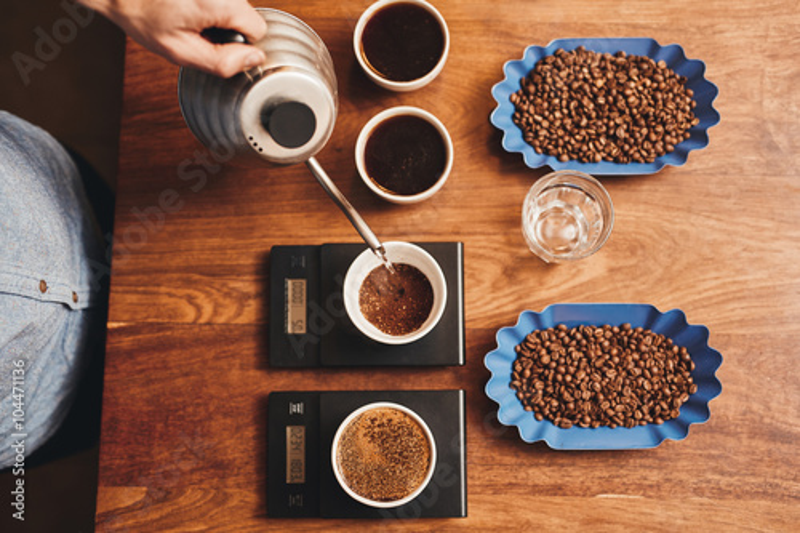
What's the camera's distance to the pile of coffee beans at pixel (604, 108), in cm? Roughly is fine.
Roughly 74 centimetres
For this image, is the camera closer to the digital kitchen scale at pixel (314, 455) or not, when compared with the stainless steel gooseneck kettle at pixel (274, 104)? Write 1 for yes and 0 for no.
0
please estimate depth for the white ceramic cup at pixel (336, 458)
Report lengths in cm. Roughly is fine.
Roughly 68 centimetres
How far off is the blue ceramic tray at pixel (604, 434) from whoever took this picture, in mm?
Roughly 709 millimetres
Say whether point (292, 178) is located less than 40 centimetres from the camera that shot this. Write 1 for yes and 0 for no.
0
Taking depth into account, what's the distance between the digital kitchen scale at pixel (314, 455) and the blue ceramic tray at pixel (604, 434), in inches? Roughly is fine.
Roughly 11 inches
